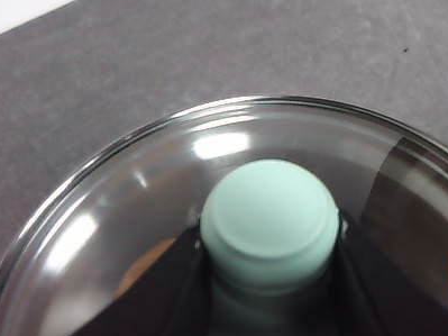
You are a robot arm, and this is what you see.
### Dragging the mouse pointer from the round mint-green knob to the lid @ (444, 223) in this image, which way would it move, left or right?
right

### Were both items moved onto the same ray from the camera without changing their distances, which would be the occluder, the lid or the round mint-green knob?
the round mint-green knob

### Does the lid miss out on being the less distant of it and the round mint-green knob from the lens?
yes

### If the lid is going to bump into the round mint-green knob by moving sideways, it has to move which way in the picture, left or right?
left

